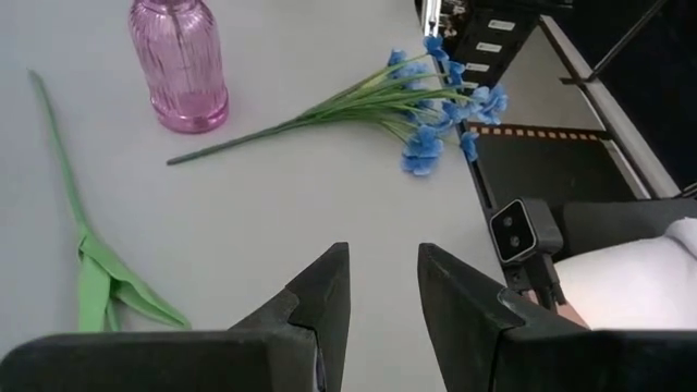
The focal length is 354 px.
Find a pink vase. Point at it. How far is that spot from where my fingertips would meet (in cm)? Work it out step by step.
Where the fingertips would meet: pixel (384, 261), depth ≈ 11.0 cm
Pink vase: pixel (180, 65), depth ≈ 26.4 cm
Forward = object depth - fingertip depth = 26.4 - 11.0 = 15.4 cm
Right of the fingertips ≈ -13.9 cm
Down from the fingertips ≈ -12.0 cm
Distance = √(forward² + right² + down²) = √(15.4² + (-13.9)² + (-12.0)²) = 24.0 cm
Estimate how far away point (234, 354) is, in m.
0.036
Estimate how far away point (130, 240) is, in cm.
25.6
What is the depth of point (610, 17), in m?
1.981
